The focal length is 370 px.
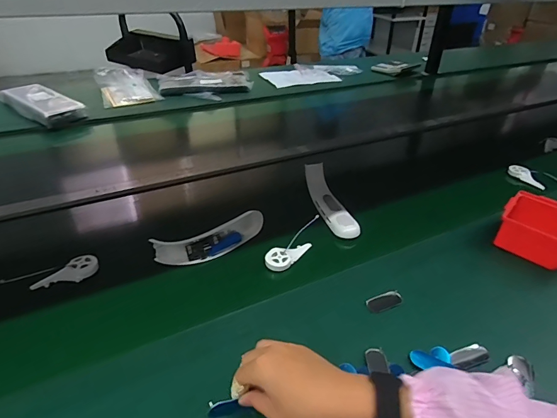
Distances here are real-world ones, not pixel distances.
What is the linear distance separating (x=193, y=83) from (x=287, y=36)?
153.2cm

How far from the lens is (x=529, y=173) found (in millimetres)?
867

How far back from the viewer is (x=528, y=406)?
29.0cm

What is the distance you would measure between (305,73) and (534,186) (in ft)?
3.19

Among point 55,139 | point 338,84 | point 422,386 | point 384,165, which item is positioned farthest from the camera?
point 384,165

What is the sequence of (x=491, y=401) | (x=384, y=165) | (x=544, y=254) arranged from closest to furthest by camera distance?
(x=491, y=401), (x=544, y=254), (x=384, y=165)

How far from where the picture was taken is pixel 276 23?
2.60 m

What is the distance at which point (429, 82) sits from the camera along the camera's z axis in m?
1.51

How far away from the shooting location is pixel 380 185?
1890 millimetres

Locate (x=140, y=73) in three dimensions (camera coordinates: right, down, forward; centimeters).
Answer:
(-51.3, -50.6, 137.7)

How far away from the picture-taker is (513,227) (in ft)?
2.03

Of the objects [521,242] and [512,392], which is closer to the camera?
[512,392]

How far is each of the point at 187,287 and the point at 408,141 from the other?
52.92 inches

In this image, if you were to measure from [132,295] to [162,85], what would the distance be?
84.4 centimetres

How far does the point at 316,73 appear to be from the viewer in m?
1.53

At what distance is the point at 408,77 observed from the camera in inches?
61.91

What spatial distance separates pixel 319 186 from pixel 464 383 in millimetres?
522

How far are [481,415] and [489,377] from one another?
43 millimetres

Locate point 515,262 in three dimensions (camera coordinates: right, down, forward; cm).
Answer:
(41.5, 9.2, 64.7)

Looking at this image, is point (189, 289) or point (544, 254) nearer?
point (544, 254)

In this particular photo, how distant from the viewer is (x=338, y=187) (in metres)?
1.97

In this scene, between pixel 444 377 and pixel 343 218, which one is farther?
pixel 343 218

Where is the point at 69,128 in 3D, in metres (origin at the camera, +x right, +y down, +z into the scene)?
(-0.590, -0.230, 1.061)
